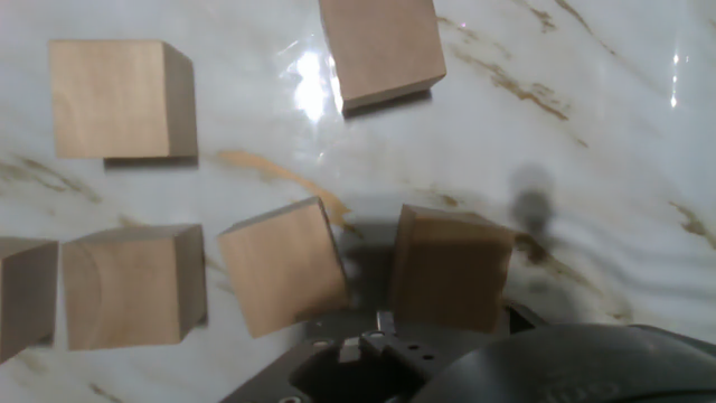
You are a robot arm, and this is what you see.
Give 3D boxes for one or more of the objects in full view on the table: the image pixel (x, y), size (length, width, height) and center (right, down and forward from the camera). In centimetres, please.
- wooden cube: [112, 99]; [6.0, 5.9, 5.9]; [-12.9, -5.6, 29.5] cm
- wooden cube: [132, 286]; [6.2, 6.0, 6.2]; [-12.5, 4.5, 30.2] cm

